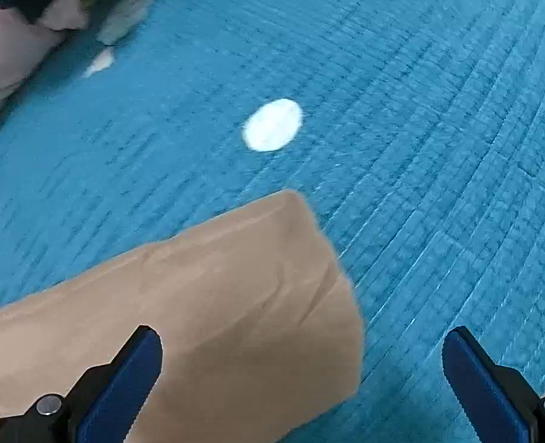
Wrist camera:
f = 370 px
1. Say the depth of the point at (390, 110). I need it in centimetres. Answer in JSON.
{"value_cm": 22.3}
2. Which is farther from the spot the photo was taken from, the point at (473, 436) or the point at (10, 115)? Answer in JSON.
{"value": "point at (10, 115)"}
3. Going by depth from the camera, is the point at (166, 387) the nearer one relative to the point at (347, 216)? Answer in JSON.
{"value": true}
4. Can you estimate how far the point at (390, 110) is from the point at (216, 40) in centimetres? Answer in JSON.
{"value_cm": 16.4}
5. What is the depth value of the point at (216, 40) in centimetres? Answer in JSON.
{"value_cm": 28.7}
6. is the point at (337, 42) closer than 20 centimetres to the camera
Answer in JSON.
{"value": false}
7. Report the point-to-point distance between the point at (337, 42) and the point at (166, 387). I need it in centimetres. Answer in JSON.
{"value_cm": 26.1}
